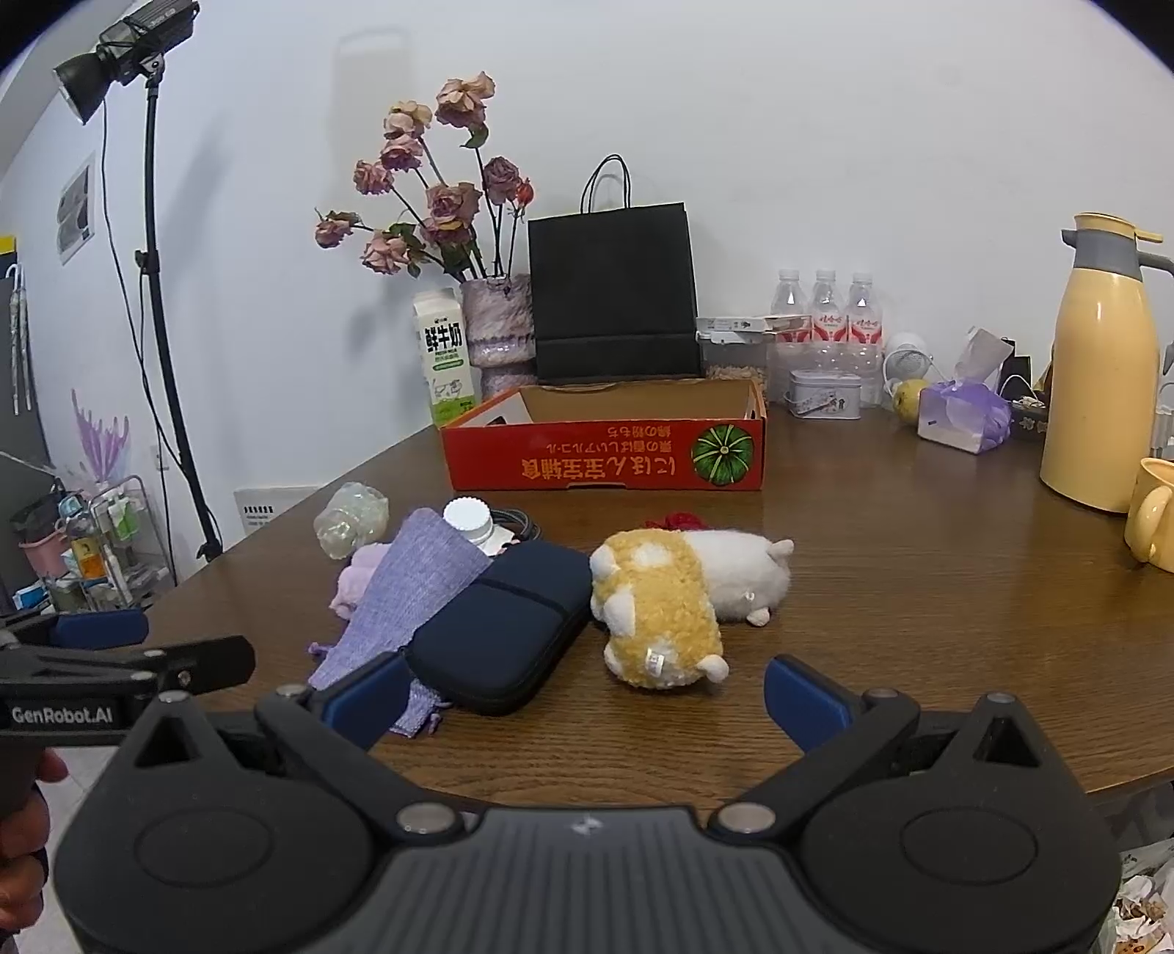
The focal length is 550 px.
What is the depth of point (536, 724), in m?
0.260
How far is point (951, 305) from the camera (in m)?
0.723
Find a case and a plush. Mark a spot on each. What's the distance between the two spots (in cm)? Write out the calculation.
Case: at (495, 643), depth: about 27.6 cm
Plush: at (650, 597), depth: about 25.8 cm
Offset across the image: about 8.2 cm
Depth offset = 27.6 - 25.8 = 1.8 cm
Total distance = sqrt(offset across the image^2 + depth offset^2) = sqrt(8.2^2 + 1.8^2) = 8.4 cm
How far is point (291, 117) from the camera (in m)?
0.830
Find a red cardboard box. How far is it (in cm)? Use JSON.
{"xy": [658, 435], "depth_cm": 50.3}
